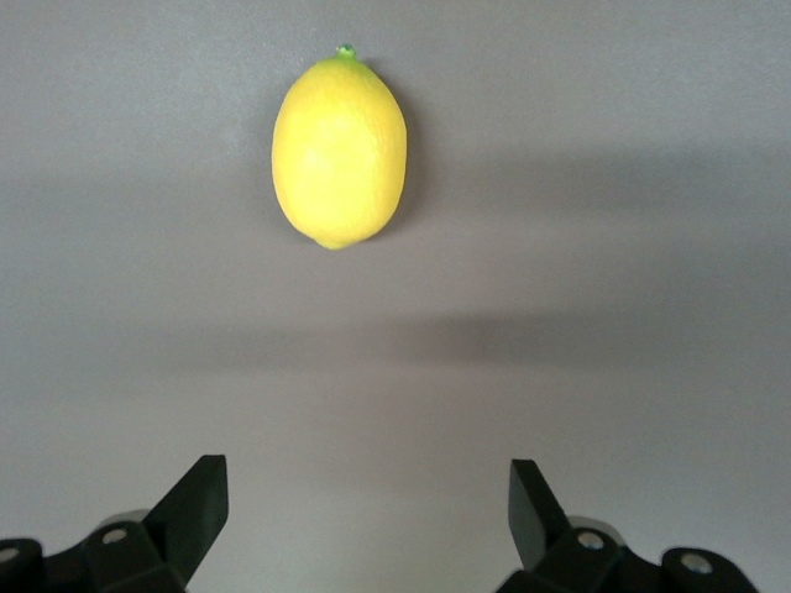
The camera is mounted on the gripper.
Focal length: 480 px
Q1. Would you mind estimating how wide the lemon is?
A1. About 6.0 centimetres

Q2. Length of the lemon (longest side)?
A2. About 9.7 centimetres

